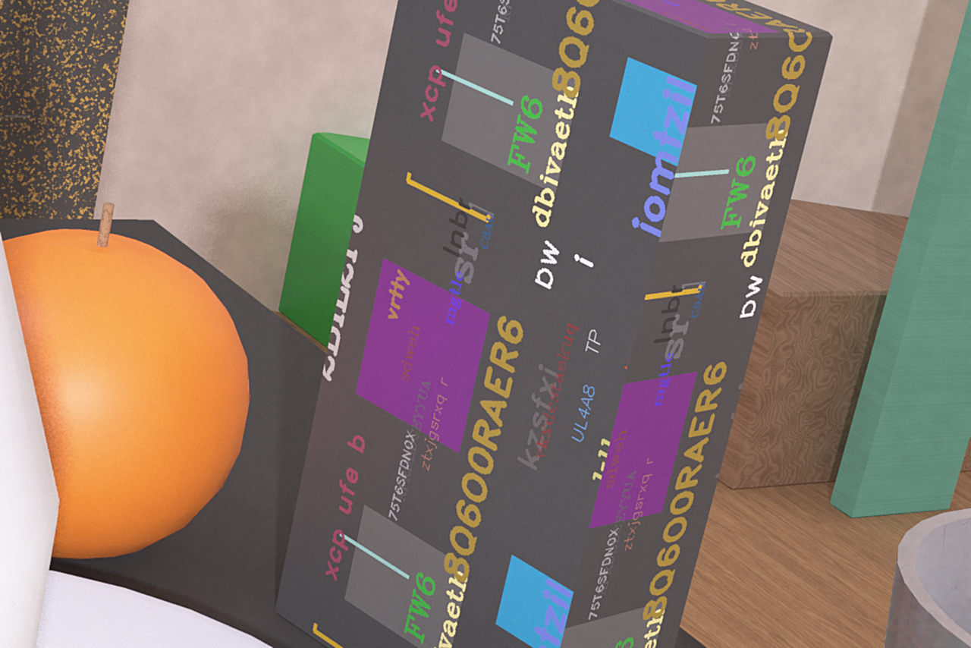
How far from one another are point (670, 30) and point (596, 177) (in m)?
0.035

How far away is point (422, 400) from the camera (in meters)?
0.541

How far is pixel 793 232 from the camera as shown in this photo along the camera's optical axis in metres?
2.943

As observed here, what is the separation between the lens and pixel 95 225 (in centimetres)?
82.4

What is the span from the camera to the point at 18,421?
0.271m

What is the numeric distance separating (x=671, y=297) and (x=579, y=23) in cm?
5.8

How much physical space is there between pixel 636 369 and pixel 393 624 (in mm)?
93

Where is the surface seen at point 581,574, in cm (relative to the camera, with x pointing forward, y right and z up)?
(51.5, 2.0, -5.2)

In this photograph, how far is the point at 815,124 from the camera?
10.047ft

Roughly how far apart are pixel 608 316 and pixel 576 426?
0.98 inches

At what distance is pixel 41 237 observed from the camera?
57.5cm

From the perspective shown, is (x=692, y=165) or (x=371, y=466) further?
(x=371, y=466)

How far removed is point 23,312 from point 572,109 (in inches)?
5.33

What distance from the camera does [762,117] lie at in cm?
49.9

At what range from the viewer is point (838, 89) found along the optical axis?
10.012 feet

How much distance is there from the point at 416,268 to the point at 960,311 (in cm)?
225.9

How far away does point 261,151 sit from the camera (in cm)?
294.5

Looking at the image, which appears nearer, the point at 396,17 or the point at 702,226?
the point at 702,226

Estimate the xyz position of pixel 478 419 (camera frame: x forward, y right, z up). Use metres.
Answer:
(0.529, -0.002, -0.020)

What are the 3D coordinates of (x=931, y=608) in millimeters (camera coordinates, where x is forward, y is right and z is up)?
(397, 71, -46)
